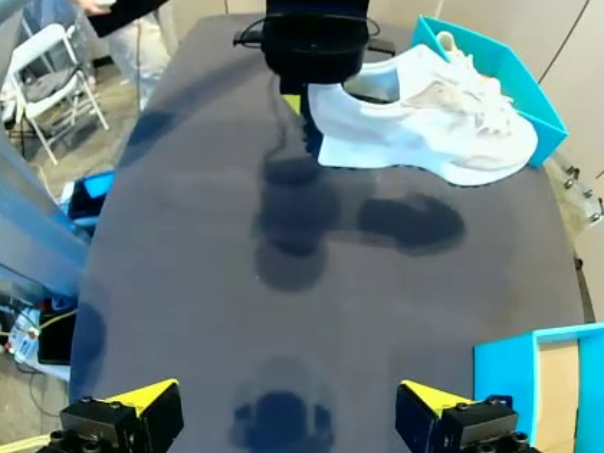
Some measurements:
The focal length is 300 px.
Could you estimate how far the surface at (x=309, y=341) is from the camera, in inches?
Roughly 15.4 in
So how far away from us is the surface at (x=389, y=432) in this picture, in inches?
Roughly 13.1 in
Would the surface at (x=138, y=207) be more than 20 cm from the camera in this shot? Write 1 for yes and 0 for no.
1
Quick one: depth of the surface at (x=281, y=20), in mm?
Roughly 170 mm
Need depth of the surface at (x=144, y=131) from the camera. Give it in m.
Roughly 0.562 m
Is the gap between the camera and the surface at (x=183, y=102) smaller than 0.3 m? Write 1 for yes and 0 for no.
0
